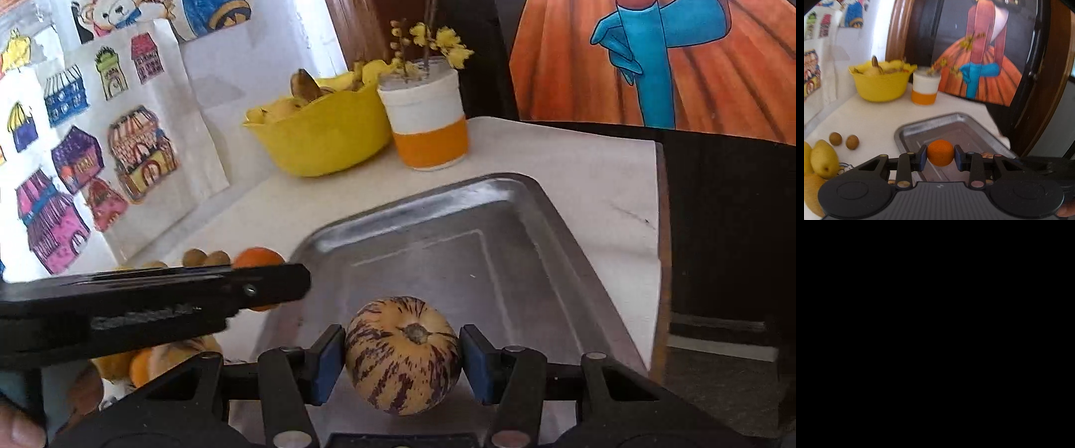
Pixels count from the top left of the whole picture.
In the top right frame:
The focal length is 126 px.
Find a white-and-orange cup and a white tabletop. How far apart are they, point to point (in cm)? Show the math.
White-and-orange cup: pixel (925, 90), depth ≈ 34.1 cm
White tabletop: pixel (871, 118), depth ≈ 27.4 cm
Offset in the image plane ≈ 14.7 cm
Depth offset = 34.1 - 27.4 = 6.7 cm
Straight-line distance = √(offset in the image plane² + depth offset²) = √(14.7² + 6.7²) = 16.2 cm
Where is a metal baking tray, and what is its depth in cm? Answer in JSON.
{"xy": [905, 130], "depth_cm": 25.5}
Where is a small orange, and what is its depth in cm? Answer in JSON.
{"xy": [940, 155], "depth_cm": 12.1}
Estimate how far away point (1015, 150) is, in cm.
81.8
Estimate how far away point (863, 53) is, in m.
0.35
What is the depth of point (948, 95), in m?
0.48
